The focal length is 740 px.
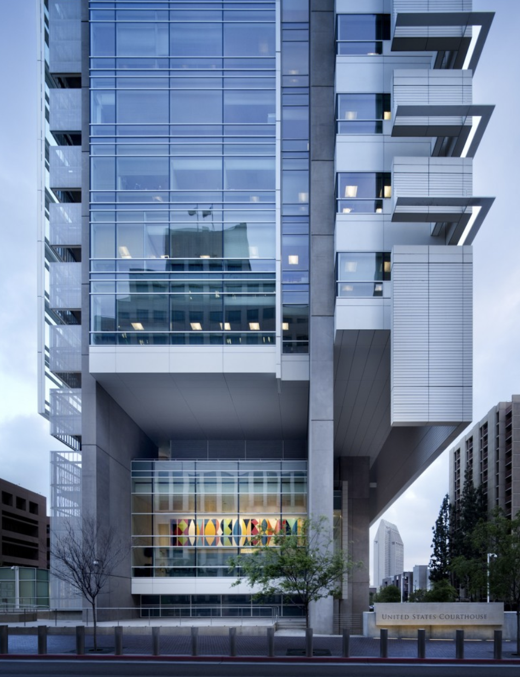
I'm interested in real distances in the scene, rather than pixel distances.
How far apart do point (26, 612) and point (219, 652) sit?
48.4 ft

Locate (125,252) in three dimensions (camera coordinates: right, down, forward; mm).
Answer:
(-6272, -4007, 34188)

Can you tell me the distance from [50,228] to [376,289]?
53.9ft

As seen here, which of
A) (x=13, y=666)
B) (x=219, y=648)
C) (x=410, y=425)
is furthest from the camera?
(x=410, y=425)

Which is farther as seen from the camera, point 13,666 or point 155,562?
point 155,562

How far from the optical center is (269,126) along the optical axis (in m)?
34.8

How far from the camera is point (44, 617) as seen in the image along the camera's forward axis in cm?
3419

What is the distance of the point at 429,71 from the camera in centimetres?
3031

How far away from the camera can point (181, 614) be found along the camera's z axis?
39.4m

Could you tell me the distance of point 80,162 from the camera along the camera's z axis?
36.0 metres

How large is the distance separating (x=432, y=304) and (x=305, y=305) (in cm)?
647

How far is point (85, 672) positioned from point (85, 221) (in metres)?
21.5

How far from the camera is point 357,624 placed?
3238 cm

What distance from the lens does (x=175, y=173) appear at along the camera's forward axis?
34.5 metres

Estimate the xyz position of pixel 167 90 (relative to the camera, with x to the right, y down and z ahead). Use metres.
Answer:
(-4.33, -11.65, 34.53)

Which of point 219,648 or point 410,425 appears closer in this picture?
point 219,648

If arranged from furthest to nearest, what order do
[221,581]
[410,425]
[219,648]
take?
[221,581]
[410,425]
[219,648]

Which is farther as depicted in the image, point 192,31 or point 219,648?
point 192,31

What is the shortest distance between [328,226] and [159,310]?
8643 mm

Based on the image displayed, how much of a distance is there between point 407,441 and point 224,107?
2231 cm

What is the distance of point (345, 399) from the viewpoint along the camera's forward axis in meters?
38.7

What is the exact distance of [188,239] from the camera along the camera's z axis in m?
34.2

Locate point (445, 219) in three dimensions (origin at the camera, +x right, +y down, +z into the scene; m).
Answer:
(7.63, -4.89, 30.19)
